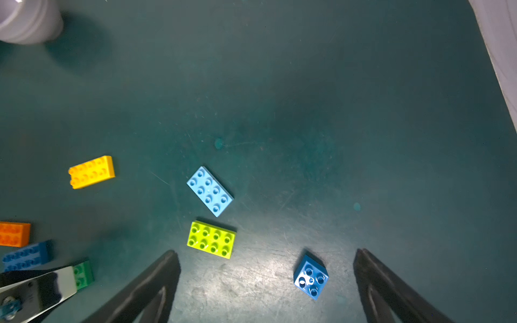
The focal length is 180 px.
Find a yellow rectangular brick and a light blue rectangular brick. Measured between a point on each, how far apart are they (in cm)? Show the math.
Yellow rectangular brick: at (91, 172), depth ≈ 29.1 cm
Light blue rectangular brick: at (210, 190), depth ≈ 26.4 cm
Offset in the image plane ≈ 20.0 cm
Depth offset = 29.1 - 26.4 = 2.7 cm
Total distance = √(offset in the image plane² + depth offset²) = √(20.0² + 2.7²) = 20.2 cm
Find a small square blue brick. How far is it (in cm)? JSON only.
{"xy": [310, 277], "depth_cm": 23.4}
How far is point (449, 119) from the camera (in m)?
0.25
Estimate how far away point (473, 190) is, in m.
0.24
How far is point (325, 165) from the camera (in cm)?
26.3
